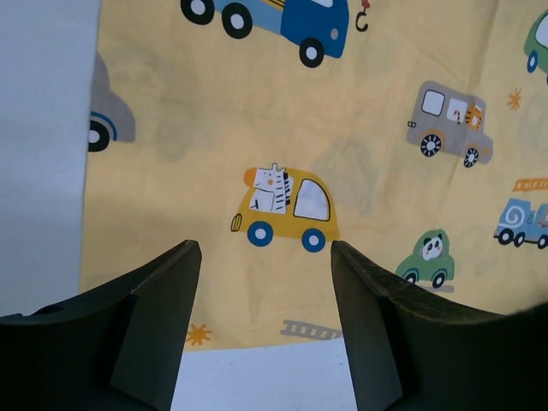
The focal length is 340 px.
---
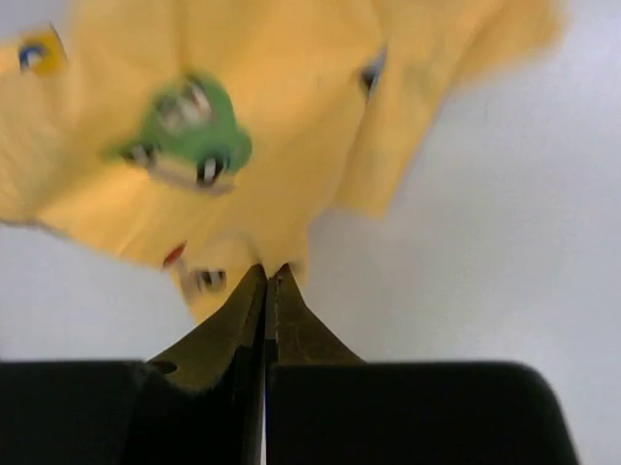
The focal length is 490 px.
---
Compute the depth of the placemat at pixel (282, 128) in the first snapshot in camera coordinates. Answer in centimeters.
22.9 centimetres
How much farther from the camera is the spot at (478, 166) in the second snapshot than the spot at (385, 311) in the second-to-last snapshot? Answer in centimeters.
16.7 centimetres
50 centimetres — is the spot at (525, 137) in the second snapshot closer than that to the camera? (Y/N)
Y
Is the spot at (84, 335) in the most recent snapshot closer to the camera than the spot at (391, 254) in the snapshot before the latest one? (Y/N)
N
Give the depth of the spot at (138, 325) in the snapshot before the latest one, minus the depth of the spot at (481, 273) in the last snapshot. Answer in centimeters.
-16.7 centimetres
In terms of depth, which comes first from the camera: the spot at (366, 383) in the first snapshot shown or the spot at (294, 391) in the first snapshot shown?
the spot at (366, 383) in the first snapshot shown
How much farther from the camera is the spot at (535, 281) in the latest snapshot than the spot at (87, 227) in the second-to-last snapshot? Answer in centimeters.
4.3 centimetres
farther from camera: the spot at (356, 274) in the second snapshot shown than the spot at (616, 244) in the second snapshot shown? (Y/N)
Y
